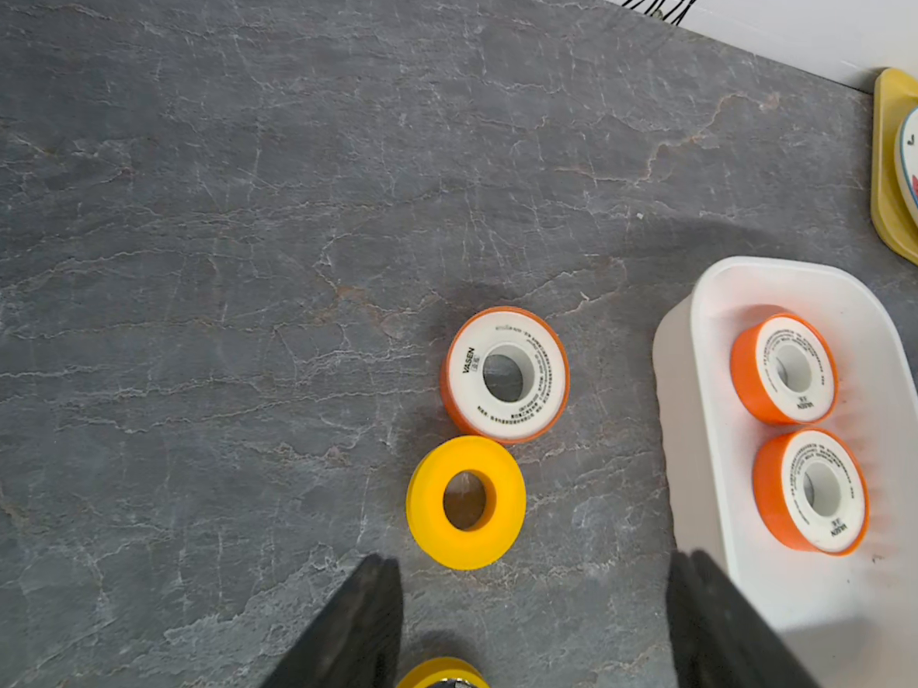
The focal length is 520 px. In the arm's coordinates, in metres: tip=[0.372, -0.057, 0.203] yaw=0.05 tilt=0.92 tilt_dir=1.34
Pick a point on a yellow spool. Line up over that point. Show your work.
Yellow spool: at (467, 502)
Spot straight below the gripper: (400, 539)
Gap right in the picture ≈ 0.033 m
Gap up in the picture ≈ 0.016 m
Picture right, in the arm's axes = (cos(yaw), sin(yaw)) = (cos(0.05), sin(0.05)) = (0.999, 0.050)
Picture up, in the arm's axes = (-sin(yaw), cos(yaw)) = (-0.050, 0.999)
Move = gap right × picture right + gap up × picture up = 0.033 × (0.999, 0.050) + 0.016 × (-0.050, 0.999) = (0.032, 0.018) m
Goal = tip + move = (0.372, -0.057) + (0.032, 0.018) = (0.404, -0.039) m
Length of the move = √(0.032² + 0.018²) = 0.037 m
Lined up before the move (within 0.02 m)? 0.037 ≥ 0.02, so no
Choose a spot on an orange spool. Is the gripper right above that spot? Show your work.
Orange spool: at (505, 374)
Spot straight below the gripper: (400, 539)
Gap right in the picture ≈ 0.053 m
Gap up in the picture ≈ 0.082 m
Picture right, in the arm's axes = (cos(yaw), sin(yaw)) = (cos(0.05), sin(0.05)) = (0.999, 0.050)
Picture up, in the arm's axes = (-sin(yaw), cos(yaw)) = (-0.050, 0.999)
Move = gap right × picture right + gap up × picture up = 0.053 × (0.999, 0.050) + 0.082 × (-0.050, 0.999) = (0.049, 0.085) m
Goal = tip + move = (0.372, -0.057) + (0.049, 0.085) = (0.421, 0.028) m
Length of the move = √(0.049² + 0.085²) = 0.098 m
Lined up (within 0.02 m)? 0.098 ≥ 0.02, so no
